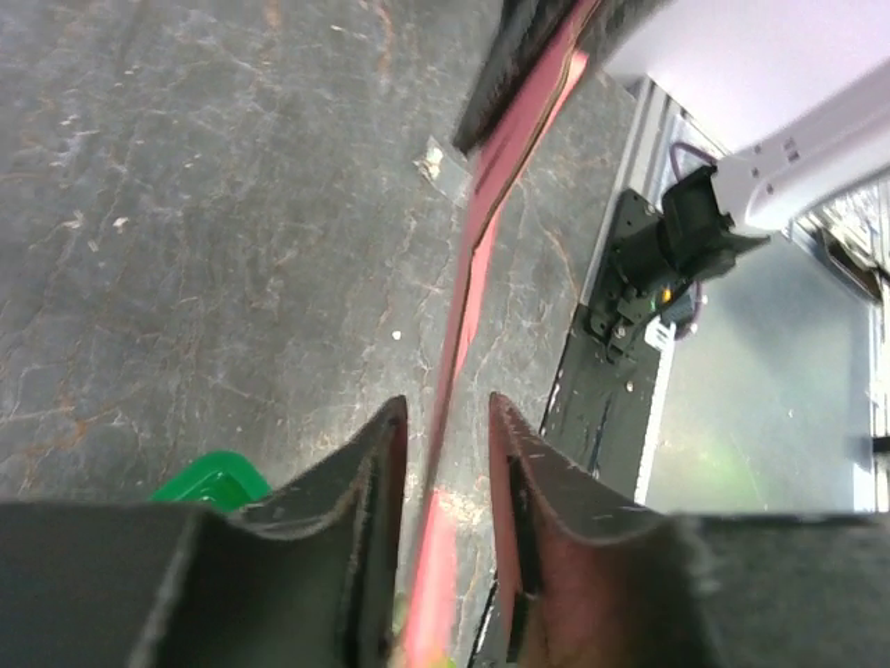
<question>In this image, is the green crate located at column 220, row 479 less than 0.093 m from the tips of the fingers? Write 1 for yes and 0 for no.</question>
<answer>0</answer>
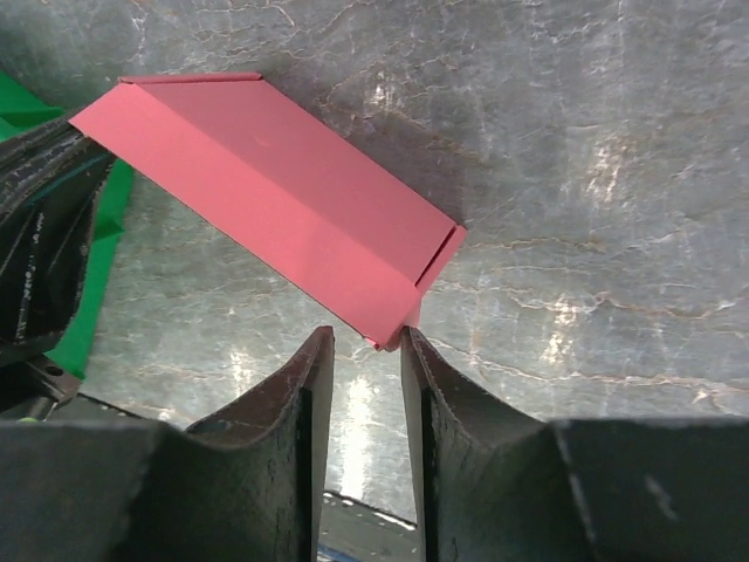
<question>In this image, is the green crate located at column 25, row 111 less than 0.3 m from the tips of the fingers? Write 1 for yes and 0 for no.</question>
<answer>1</answer>
